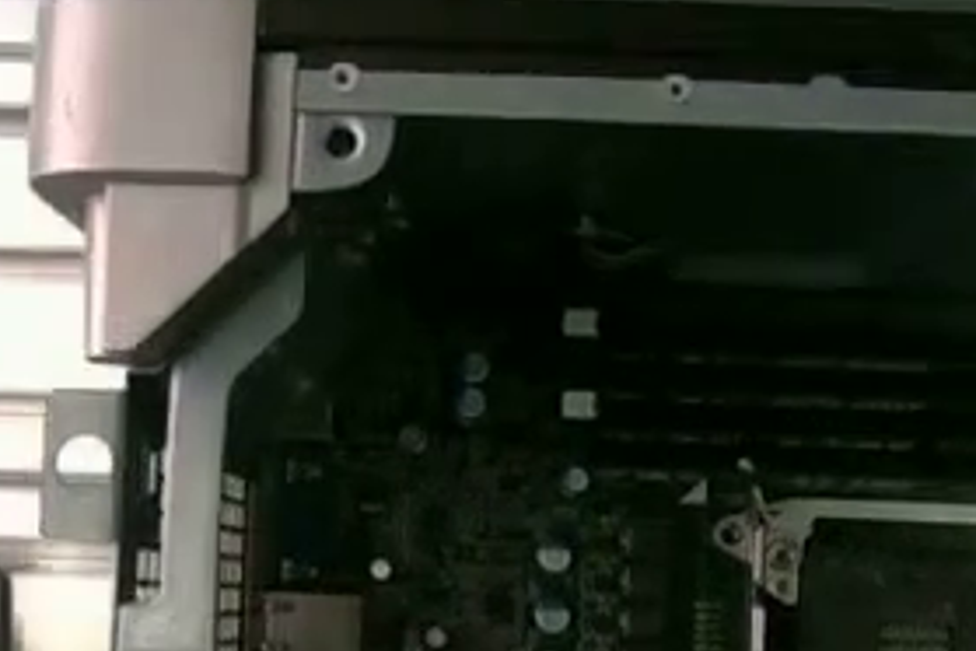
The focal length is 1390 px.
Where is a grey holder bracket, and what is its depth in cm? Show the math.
Pixel: (176, 145)
Endpoints: (43, 18), (248, 248)
Apparent span = √((248 - 43)² + (248 - 18)²) = 308 px
Real span ≈ 4.9 cm
Distance from the camera = focal length · real span / apparent span = 1390 · 4.9 / 308 = 22.1 cm
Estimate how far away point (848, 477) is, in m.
0.353
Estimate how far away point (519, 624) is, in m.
0.353
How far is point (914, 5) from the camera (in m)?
0.384
